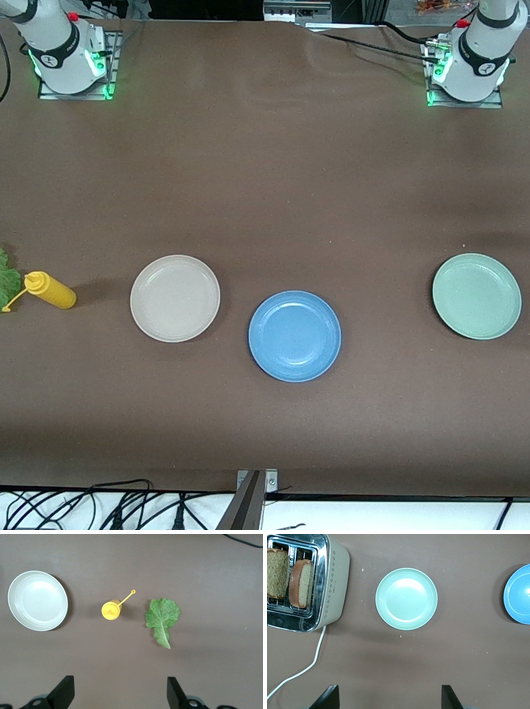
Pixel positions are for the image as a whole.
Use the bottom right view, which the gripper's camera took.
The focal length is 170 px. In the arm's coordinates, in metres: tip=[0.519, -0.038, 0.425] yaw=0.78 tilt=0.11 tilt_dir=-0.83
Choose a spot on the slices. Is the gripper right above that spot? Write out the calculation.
Slices: pixel (284, 576)
Spot straight below the gripper: (399, 616)
Gap right in the picture: about -0.265 m
Gap up in the picture: about 0.127 m
Picture right, in the arm's axes = (cos(yaw), sin(yaw)) = (cos(0.78), sin(0.78)) = (0.711, 0.703)
Picture up, in the arm's axes = (-sin(yaw), cos(yaw)) = (-0.703, 0.711)
Move = gap right * picture right + gap up * picture up = -0.265 * (0.711, 0.703) + 0.127 * (-0.703, 0.711) = (-0.278, -0.096) m
New position = tip + move = (0.519, -0.038) + (-0.278, -0.096) = (0.241, -0.134) m
Distance to move = sqrt((-0.278)^2 + (-0.096)^2) = 0.294 m
Lined up (within 0.02 m)? 0.294 >= 0.02, so no
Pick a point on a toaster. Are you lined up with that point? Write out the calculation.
Toaster: pixel (334, 581)
Spot straight below the gripper: (399, 616)
Gap right in the picture: about -0.163 m
Gap up in the picture: about 0.116 m
Picture right, in the arm's axes = (cos(yaw), sin(yaw)) = (cos(0.78), sin(0.78)) = (0.711, 0.703)
Picture up, in the arm's axes = (-sin(yaw), cos(yaw)) = (-0.703, 0.711)
Move = gap right * picture right + gap up * picture up = -0.163 * (0.711, 0.703) + 0.116 * (-0.703, 0.711) = (-0.197, -0.032) m
New position = tip + move = (0.519, -0.038) + (-0.197, -0.032) = (0.322, -0.070) m
Distance to move = sqrt((-0.197)^2 + (-0.032)^2) = 0.200 m
Lined up (within 0.02 m)? 0.200 >= 0.02, so no
